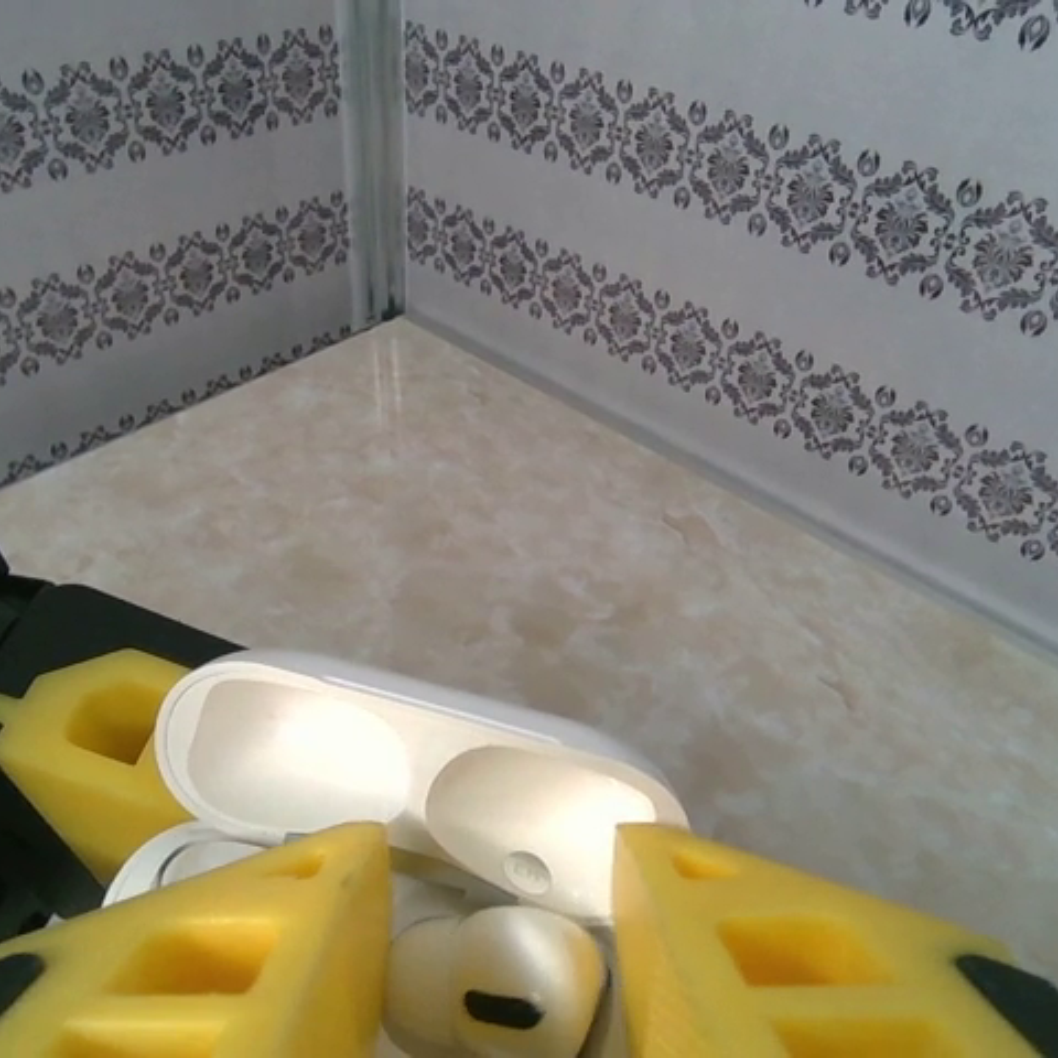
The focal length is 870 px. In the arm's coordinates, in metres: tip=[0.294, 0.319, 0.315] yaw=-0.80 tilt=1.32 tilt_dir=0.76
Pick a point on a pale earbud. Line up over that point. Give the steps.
Pale earbud: at (490, 979)
Where the gripper would land: (500, 865)
Offset right in the image ≈ -0.001 m
Offset up in the image ≈ -0.013 m
Image right, in the arm's axes = (cos(yaw), sin(yaw)) = (cos(-0.80), sin(-0.80)) = (0.697, -0.717)
Image up, in the arm's axes = (-sin(yaw), cos(yaw)) = (0.717, 0.697)
Move = offset right · image right + offset up · image up = -0.001 · (0.697, -0.717) + (-0.013) · (0.717, 0.697) = (-0.010, -0.008) m
Goal = tip + move = (0.294, 0.319) + (-0.010, -0.008) = (0.284, 0.311) m
Distance to move = √((-0.010)² + (-0.008)²) = 0.013 m
Lined up before the move (within 0.02 m)? 0.013 < 0.02, so yes
